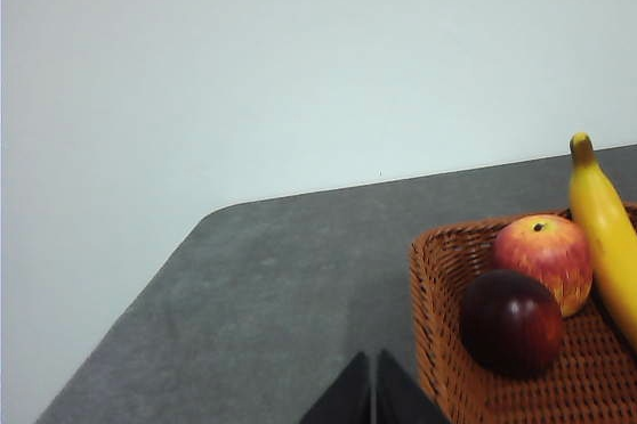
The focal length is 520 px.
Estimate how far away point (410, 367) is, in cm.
36.9
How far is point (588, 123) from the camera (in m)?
0.706
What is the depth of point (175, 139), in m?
0.715
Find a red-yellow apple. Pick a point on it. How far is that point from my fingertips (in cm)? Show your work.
Where the fingertips would meet: at (377, 366), depth: about 12.3 cm
Red-yellow apple: at (541, 246), depth: about 35.0 cm
Forward = object depth - fingertip depth = 35.0 - 12.3 = 22.7 cm
Right of the fingertips: about 11.2 cm
Down from the fingertips: about -2.7 cm
Total distance = sqrt(forward^2 + right^2 + down^2) = sqrt(22.7^2 + 11.2^2 + (-2.7)^2) = 25.5 cm
